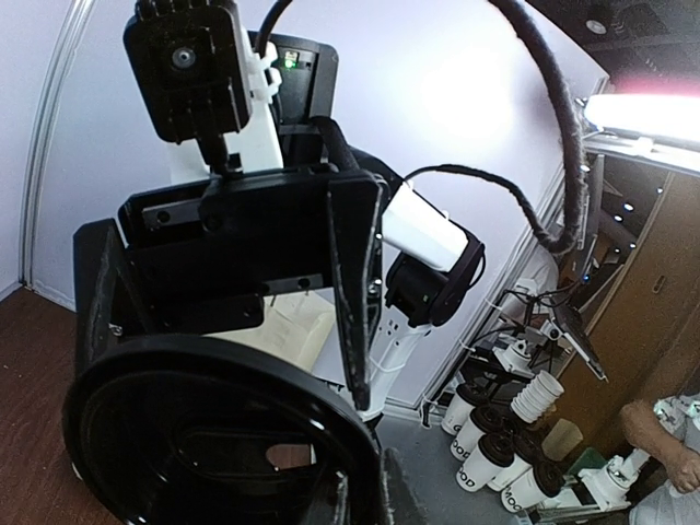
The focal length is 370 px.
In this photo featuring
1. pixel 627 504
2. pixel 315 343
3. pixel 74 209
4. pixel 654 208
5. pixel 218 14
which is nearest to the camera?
pixel 218 14

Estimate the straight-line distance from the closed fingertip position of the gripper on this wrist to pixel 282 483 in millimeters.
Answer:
28

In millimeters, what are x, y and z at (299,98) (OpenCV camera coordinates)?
(-34, -98, 189)

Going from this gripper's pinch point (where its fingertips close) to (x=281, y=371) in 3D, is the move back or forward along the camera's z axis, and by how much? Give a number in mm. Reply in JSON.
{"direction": "back", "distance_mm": 24}

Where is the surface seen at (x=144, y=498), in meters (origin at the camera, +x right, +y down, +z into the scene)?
(-0.066, 0.070, 0.086)

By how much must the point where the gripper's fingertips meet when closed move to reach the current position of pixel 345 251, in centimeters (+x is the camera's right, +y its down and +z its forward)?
(-0.6, -6.0, 2.1)

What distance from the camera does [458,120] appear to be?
0.64 meters

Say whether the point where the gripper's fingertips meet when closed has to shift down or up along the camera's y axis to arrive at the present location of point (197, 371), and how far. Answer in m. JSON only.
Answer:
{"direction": "up", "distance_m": 0.034}

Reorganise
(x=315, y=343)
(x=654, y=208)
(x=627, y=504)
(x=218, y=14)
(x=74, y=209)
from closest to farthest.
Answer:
(x=218, y=14) → (x=315, y=343) → (x=74, y=209) → (x=627, y=504) → (x=654, y=208)

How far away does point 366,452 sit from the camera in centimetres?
7.8

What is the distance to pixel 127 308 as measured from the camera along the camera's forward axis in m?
0.13

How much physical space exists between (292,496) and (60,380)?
61.8 centimetres

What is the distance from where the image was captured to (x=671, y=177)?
2.00m

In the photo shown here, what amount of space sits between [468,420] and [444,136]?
1.951 ft

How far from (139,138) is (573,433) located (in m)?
2.86

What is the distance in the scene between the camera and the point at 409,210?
329 mm

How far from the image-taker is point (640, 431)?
28.39 inches

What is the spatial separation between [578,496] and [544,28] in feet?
3.65

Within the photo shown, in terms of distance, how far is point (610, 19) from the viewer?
1309mm

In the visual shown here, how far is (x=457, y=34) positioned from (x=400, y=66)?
132mm

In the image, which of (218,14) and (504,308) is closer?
(218,14)

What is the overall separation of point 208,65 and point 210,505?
136mm

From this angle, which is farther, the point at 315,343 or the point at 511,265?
the point at 511,265

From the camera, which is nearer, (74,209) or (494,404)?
(74,209)

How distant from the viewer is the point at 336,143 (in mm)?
224

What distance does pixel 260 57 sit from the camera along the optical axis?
11.3cm

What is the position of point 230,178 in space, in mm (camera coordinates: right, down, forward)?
(-52, -38, 140)
